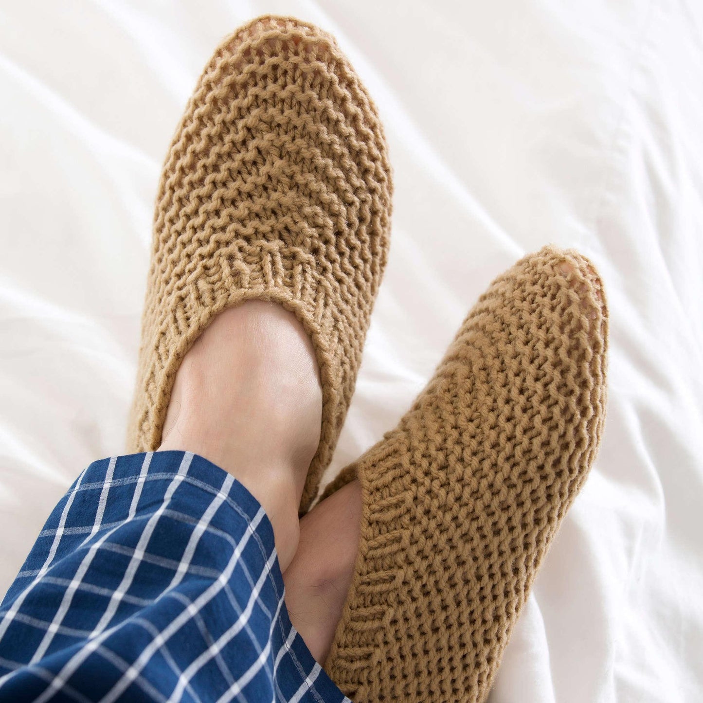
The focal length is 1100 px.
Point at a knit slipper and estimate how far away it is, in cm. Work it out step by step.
Location: (268, 216)
Opposite edges: (303, 22), (303, 508)
Size in the image = 508 - 22 = 486 px
Actual size ~ 20.0 cm
Distance from the camera = focal length * actual size / size in the image = 1100 * 20.0 / 486 = 45.3 cm
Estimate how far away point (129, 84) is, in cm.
52.3
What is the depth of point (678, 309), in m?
0.504
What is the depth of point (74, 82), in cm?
52.1
